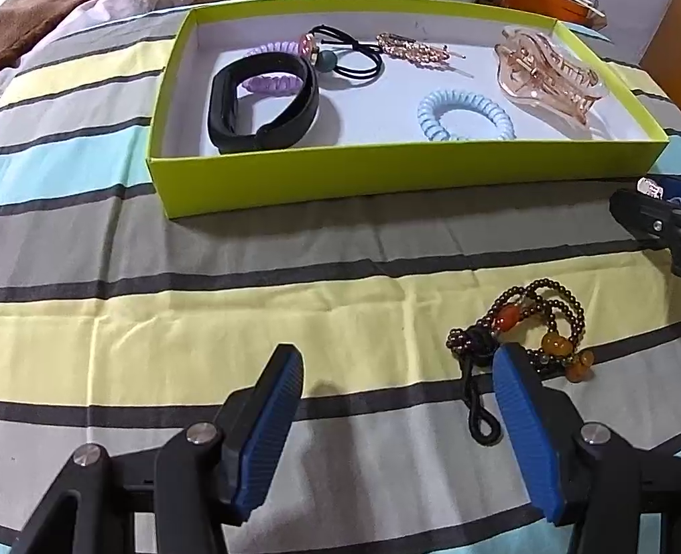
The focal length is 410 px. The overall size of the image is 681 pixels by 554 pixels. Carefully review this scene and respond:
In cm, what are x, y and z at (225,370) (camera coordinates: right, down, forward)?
(-4.1, 3.3, 13.8)

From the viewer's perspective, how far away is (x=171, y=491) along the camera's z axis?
0.065m

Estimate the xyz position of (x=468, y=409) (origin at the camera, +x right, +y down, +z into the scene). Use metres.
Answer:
(0.044, 0.047, 0.135)

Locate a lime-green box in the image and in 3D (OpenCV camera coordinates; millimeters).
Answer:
(403, 175), at (26, -43, 169)

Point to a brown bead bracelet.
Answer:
[527, 334]

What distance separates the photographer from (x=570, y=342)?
14.0cm

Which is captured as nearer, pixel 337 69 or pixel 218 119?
pixel 218 119

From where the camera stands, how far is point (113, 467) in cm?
7.5

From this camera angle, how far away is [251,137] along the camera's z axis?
169 mm

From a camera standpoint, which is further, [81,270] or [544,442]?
[81,270]

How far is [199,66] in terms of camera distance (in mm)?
223

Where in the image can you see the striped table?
(135, 320)

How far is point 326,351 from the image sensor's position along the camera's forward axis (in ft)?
0.474

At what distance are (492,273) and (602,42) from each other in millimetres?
346

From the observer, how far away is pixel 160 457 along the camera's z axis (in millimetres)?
74

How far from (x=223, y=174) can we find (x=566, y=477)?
5.73 inches

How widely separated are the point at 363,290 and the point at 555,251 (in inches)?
3.63

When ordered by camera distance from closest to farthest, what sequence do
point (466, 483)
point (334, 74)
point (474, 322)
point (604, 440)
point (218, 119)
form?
point (604, 440)
point (466, 483)
point (474, 322)
point (218, 119)
point (334, 74)

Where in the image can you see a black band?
[262, 106]

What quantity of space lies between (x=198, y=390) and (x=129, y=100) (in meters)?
0.180

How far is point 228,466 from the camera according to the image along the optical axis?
0.250ft
